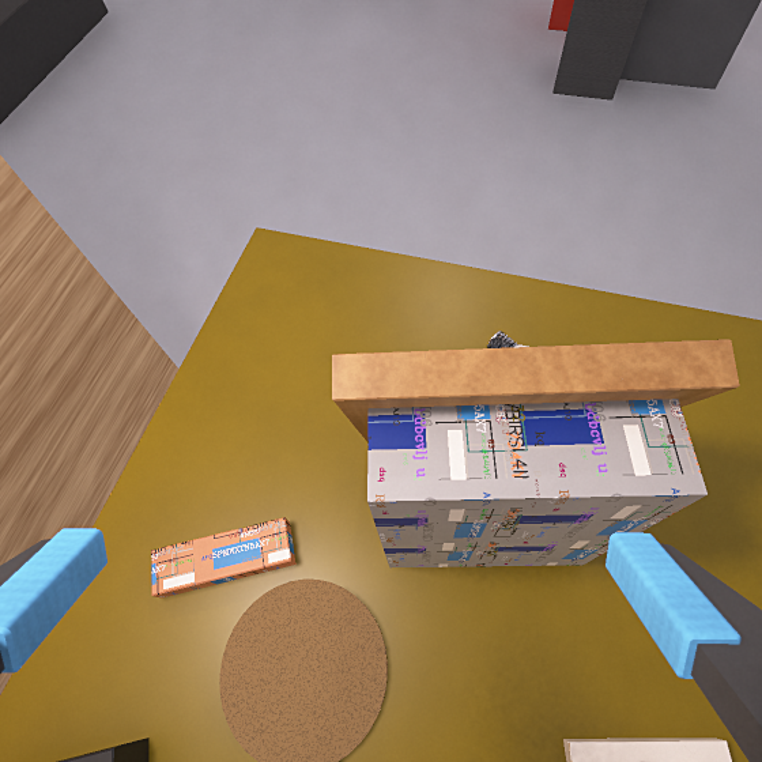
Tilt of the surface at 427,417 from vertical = 90°
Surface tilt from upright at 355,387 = 75°
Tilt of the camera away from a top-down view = 29°
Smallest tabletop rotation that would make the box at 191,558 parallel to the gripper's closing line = 13°
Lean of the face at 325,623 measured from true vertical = 90°
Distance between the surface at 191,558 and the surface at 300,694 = 3.9 inches
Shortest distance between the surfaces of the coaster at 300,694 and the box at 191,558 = 0.4 inches
